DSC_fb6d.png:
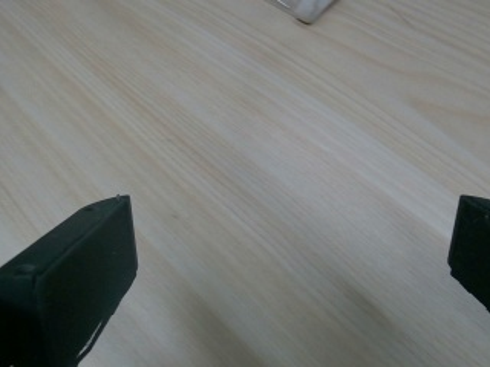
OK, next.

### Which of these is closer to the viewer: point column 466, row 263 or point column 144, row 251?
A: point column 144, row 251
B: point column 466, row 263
B: point column 466, row 263

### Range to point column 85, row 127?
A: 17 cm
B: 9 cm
A: 17 cm

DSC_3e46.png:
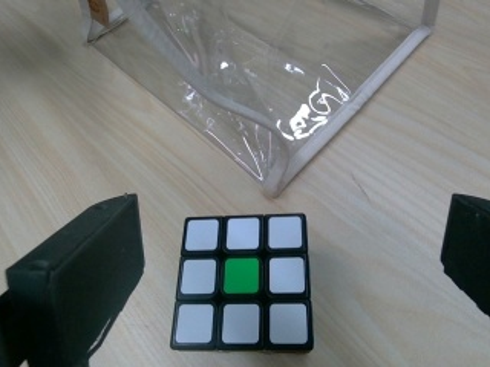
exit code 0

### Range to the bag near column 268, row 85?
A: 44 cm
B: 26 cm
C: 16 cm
B: 26 cm

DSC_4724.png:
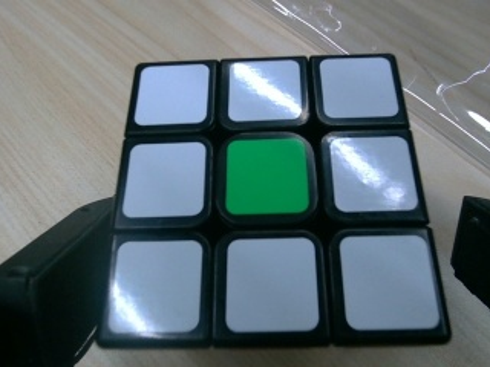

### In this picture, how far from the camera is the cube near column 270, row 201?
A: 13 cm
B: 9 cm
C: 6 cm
C: 6 cm

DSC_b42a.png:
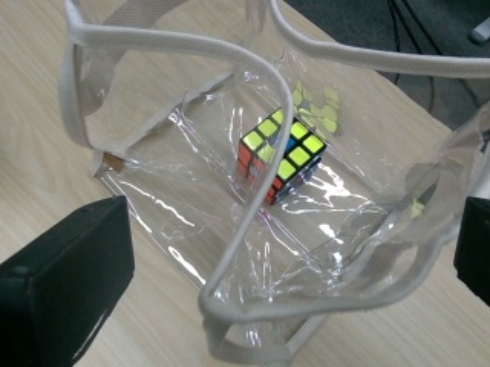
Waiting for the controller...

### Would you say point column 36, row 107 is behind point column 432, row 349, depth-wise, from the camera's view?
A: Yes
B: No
A: Yes

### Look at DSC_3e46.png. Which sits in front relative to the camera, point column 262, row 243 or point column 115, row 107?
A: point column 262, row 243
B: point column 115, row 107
A: point column 262, row 243

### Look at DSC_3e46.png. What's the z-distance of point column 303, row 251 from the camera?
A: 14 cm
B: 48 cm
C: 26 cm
A: 14 cm

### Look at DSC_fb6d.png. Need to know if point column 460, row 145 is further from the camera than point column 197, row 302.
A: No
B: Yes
B: Yes

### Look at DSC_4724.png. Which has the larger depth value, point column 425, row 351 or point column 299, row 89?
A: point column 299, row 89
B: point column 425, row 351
B: point column 425, row 351

